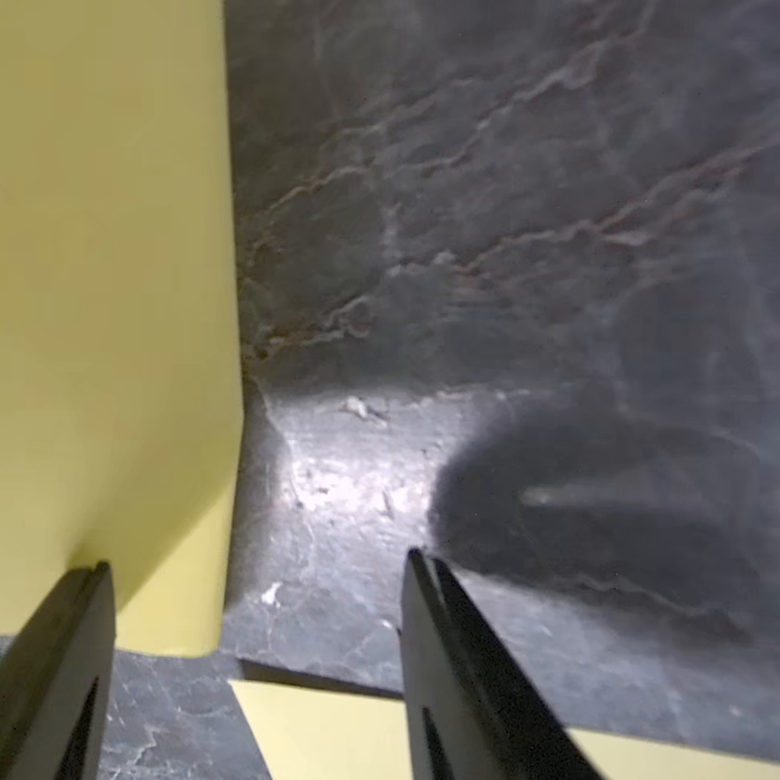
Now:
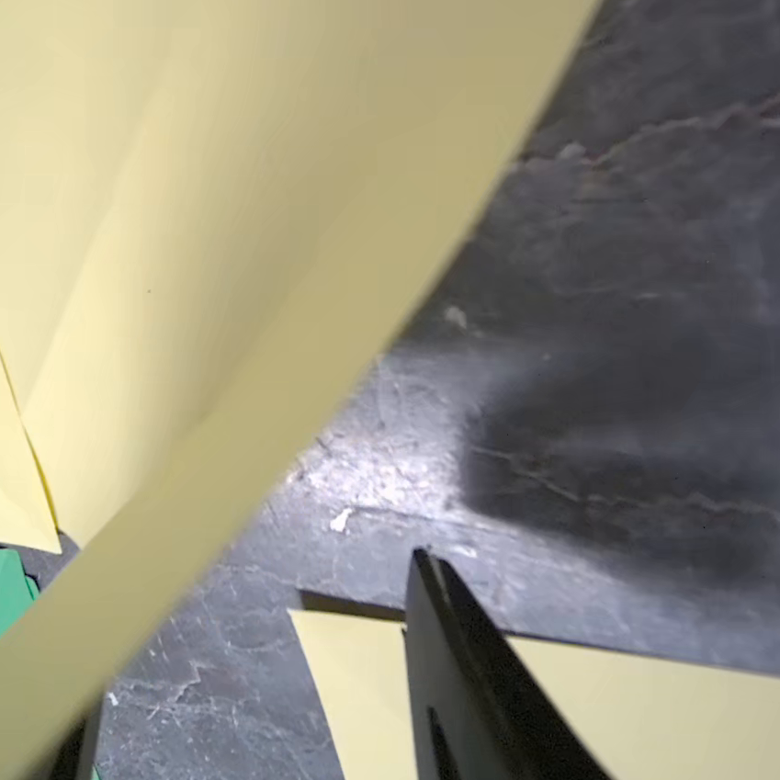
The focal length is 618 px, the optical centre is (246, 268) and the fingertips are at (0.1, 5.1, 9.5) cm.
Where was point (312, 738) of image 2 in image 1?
out of view
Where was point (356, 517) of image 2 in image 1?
[283, 591]
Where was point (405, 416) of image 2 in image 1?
[320, 497]
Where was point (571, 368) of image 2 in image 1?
[464, 457]
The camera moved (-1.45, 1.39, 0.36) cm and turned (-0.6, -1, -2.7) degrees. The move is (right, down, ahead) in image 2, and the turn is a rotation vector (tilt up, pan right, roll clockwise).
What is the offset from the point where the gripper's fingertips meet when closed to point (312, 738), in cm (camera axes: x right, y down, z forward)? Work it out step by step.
In image 1: out of view, so can't triangulate
Estimated depth ≈ 14.3 cm
Right of the camera ≈ 1.5 cm
Down from the camera ≈ 10.2 cm
From the fingertips = (right, down, depth) − fingertips = (1.5, 10.2, 14.3) − (0.1, 5.1, 9.5) = (1.4, 5.1, 4.8) cm
If I closed now, would that point be between the fingertips? no
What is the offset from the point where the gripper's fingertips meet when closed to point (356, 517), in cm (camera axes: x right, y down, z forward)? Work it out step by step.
In image 1: (283, 591)
Lens distortion: small
With the camera's turn undone = (283, 591) rotated by (0.6, 1, 2.7) degrees = (279, 585)
Shift in x = 279 − 356 = -77 px
Pixels from centre = 279 − 246 = 33 px
Depth = (focal length × move right − pixels from centre × move ahead) ÷ shift = (618 × (-1.45) − 33 × 0.36) ÷ (-77) = (-896.1 − 11.88) ÷ (-77) = -907.98 ÷ (-77) = 11.8 cm
Right of the camera ≈ 2.1 cm
Down from the camera ≈ 4.4 cm
From the fingertips = (right, down, depth) − fingertips = (2.1, 4.4, 11.8) − (0.1, 5.1, 9.5) = (2.0, -0.7, 2.3) cm
If I closed now, would that point be between the fingertips? no
